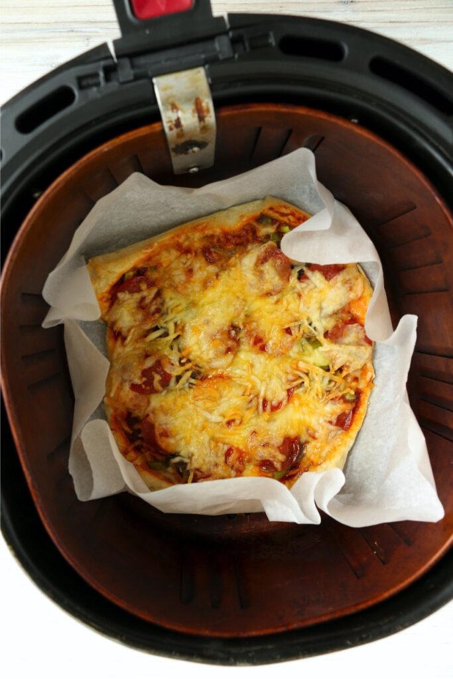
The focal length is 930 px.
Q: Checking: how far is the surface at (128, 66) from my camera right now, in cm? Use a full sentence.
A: Relative to the camera, the surface at (128, 66) sits at a depth of 35.6cm.
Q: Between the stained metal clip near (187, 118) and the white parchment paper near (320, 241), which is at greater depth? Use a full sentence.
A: For the stained metal clip near (187, 118) versus the white parchment paper near (320, 241), the deeper object is the white parchment paper.
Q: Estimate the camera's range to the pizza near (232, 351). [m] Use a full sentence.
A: The pizza near (232, 351) lies at roughly 0.447m from the camera.
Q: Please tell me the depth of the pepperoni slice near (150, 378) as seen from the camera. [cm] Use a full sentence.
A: The camera sees the pepperoni slice near (150, 378) at a depth of 44.4cm.
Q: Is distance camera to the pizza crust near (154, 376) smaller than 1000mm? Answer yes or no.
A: Yes.
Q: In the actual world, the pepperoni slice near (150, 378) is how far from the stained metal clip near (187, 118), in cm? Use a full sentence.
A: The pepperoni slice near (150, 378) and the stained metal clip near (187, 118) are 13.4cm apart.
